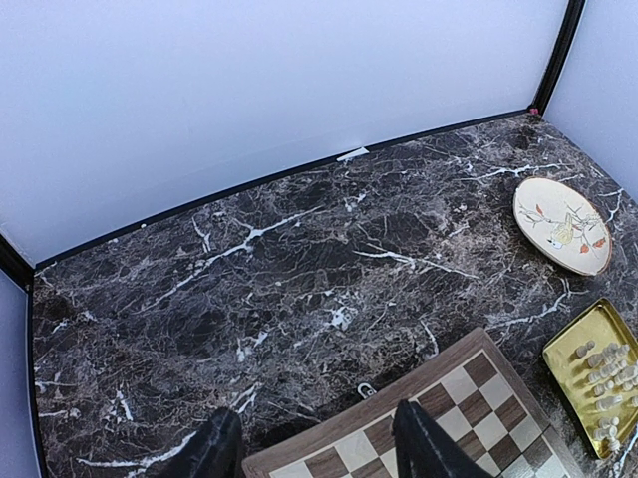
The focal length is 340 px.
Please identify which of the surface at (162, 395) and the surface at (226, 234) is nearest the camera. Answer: the surface at (162, 395)
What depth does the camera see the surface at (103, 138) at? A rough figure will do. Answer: 369 mm
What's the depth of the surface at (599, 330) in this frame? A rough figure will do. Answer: 346 mm
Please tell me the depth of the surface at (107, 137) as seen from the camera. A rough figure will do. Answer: 372 mm
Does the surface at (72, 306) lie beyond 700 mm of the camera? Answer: nope
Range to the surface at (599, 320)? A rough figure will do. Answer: 355 mm
